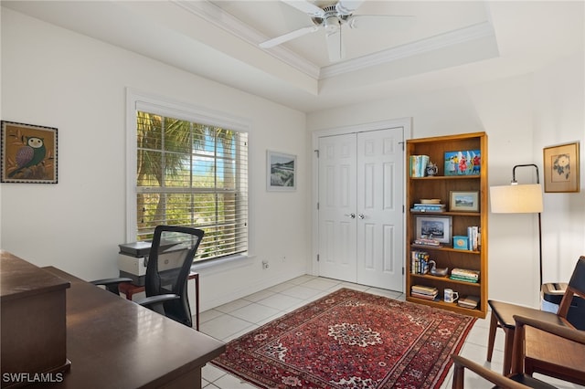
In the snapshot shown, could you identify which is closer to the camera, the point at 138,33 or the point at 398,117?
the point at 138,33

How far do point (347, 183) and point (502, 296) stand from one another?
7.34 ft

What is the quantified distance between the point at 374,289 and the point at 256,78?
3.02 m

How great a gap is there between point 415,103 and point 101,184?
358cm

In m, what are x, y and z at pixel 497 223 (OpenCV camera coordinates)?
(2.22, 0.31, 3.45)

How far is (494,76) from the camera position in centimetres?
337

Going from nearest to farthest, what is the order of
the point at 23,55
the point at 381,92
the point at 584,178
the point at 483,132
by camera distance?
the point at 23,55 < the point at 584,178 < the point at 483,132 < the point at 381,92

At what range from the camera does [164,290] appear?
2.13 m

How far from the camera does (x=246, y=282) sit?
13.0ft

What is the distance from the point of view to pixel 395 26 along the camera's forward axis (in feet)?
7.61

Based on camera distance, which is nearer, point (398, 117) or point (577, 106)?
point (577, 106)

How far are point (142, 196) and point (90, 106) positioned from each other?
86 centimetres

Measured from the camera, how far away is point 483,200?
10.7 ft

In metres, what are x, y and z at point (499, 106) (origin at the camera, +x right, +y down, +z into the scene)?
(2.25, -0.96, 3.46)

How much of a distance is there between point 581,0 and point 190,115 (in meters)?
3.21

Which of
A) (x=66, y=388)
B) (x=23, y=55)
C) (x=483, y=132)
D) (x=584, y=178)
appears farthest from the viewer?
(x=483, y=132)

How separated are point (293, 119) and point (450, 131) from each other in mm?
2119

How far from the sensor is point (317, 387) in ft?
6.80

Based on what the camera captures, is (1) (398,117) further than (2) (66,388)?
Yes

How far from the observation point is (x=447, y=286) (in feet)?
12.4

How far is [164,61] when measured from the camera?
3020mm

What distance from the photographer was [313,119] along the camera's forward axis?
4898mm

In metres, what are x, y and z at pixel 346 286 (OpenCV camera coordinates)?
(0.75, 1.26, 4.38)
